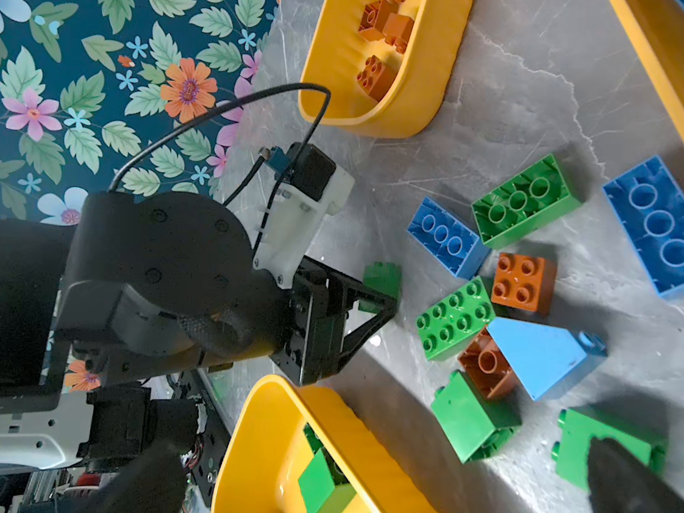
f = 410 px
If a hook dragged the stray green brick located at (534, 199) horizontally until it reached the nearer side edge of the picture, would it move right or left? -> right
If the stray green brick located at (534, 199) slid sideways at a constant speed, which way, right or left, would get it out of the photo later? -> left
